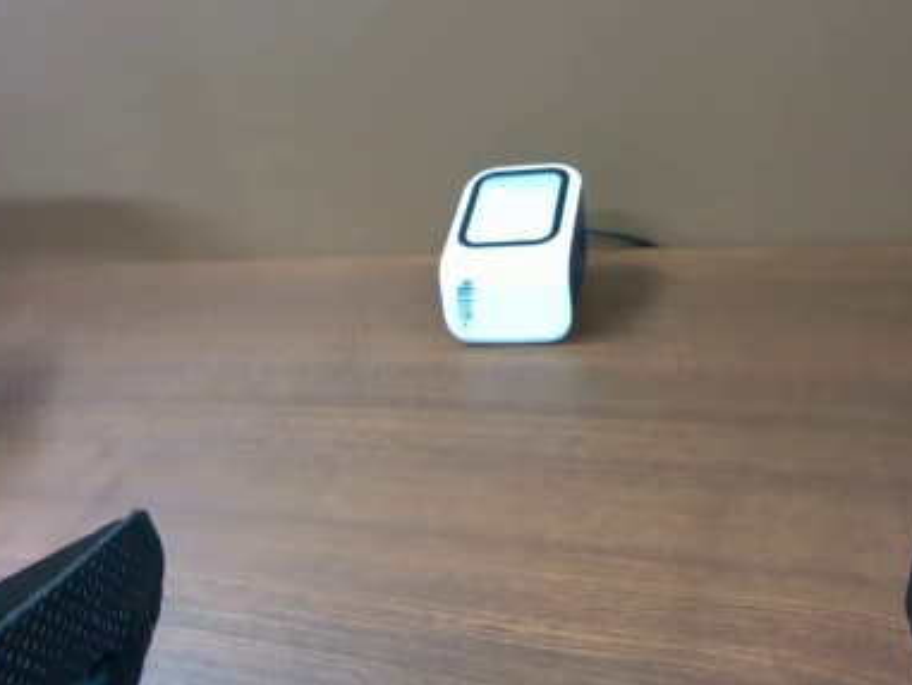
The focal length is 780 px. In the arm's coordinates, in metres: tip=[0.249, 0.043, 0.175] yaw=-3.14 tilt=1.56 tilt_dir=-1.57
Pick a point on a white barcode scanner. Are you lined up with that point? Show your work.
White barcode scanner: at (513, 255)
Spot straight below the gripper: below the picture
Gap right in the picture: about -0.035 m
Gap up in the picture: about 0.400 m
Picture right, in the arm's axes = (cos(yaw), sin(yaw)) = (cos(-3.14), sin(-3.14)) = (-1.000, -0.002)
Picture up, in the arm's axes = (-sin(yaw), cos(yaw)) = (0.002, -1.000)
Move = gap right * picture right + gap up * picture up = -0.035 * (-1.000, -0.002) + 0.400 * (0.002, -1.000) = (0.036, -0.400) m
Target = tip + move = (0.249, 0.043) + (0.036, -0.400) = (0.285, -0.357) m
Length of the move = sqrt(0.036^2 + (-0.400)^2) = 0.402 m
Lined up (within 0.02 m)? 0.402 >= 0.02, so no
